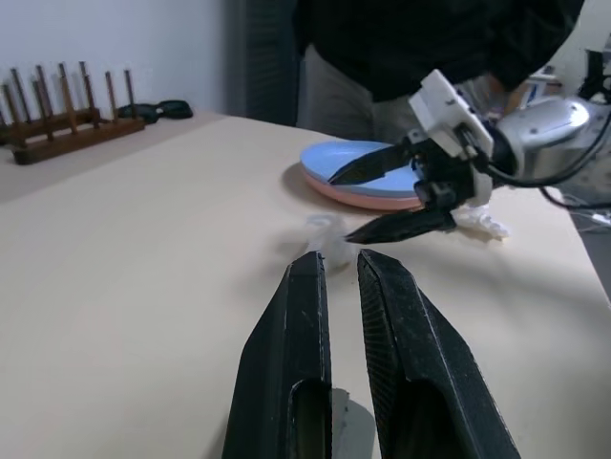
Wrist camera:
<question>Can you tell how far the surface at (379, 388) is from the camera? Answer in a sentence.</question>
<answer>Measured from the camera, the surface at (379, 388) is 7.1 cm away.</answer>
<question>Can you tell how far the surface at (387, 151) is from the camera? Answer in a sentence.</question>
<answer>Measured from the camera, the surface at (387, 151) is 32.7 cm away.</answer>
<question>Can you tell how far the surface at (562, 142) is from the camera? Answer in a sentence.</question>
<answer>Measured from the camera, the surface at (562, 142) is 29.3 cm away.</answer>
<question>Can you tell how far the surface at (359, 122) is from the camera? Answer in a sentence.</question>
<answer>Measured from the camera, the surface at (359, 122) is 85.8 cm away.</answer>
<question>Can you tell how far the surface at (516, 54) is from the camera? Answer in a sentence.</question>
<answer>Measured from the camera, the surface at (516, 54) is 76.2 cm away.</answer>
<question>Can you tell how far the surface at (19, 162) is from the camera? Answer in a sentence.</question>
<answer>Measured from the camera, the surface at (19, 162) is 50.0 cm away.</answer>
